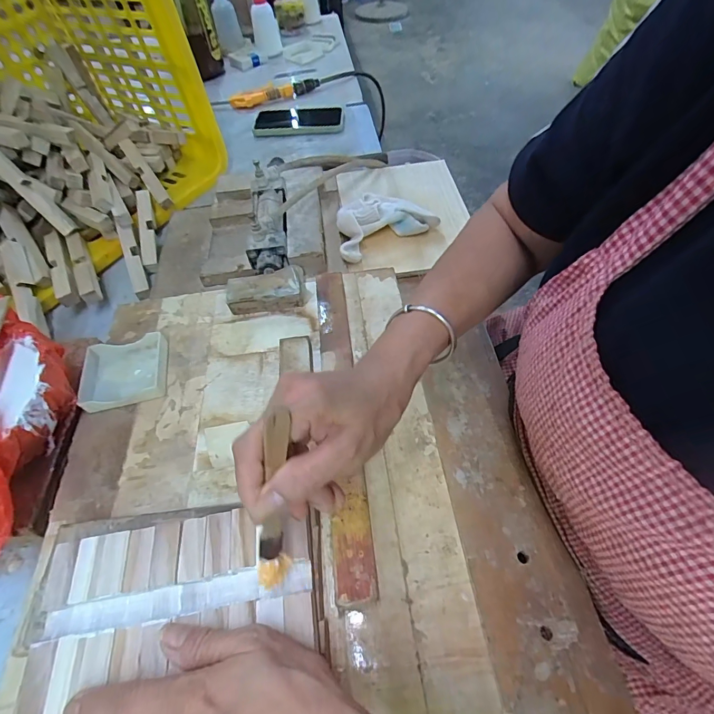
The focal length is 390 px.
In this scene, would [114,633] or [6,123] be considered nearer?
[114,633]

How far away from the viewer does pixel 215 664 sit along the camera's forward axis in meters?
0.213

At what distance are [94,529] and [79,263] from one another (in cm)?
37.3

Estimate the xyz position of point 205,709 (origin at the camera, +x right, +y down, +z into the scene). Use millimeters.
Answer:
(-76, 176, 196)

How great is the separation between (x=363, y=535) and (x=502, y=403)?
0.614ft

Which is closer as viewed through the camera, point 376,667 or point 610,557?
point 610,557

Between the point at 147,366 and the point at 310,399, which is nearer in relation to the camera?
the point at 310,399

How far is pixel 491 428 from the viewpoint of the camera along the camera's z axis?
36.9cm

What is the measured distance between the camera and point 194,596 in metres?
0.260

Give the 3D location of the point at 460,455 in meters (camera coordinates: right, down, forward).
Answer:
(0.093, 0.089, 0.354)

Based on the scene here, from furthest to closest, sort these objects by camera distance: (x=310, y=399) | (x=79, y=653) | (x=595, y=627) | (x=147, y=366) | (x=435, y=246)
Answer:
1. (x=435, y=246)
2. (x=147, y=366)
3. (x=595, y=627)
4. (x=79, y=653)
5. (x=310, y=399)

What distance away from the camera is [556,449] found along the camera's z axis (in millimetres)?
228

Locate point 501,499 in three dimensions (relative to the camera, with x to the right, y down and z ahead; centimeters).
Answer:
(12.2, 12.0, 33.2)

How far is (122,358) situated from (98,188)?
27.6 centimetres

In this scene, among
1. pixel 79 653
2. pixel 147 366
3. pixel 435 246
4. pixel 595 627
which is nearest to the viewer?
pixel 79 653

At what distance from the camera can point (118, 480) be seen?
0.338m

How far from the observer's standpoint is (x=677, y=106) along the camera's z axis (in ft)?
0.551

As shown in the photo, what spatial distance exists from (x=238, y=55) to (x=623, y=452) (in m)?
1.161

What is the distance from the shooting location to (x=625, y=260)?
0.196 meters

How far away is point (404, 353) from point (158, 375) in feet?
0.873

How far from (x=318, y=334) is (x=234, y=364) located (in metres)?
0.090

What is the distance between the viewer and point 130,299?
20.74 inches

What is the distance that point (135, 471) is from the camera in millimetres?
343
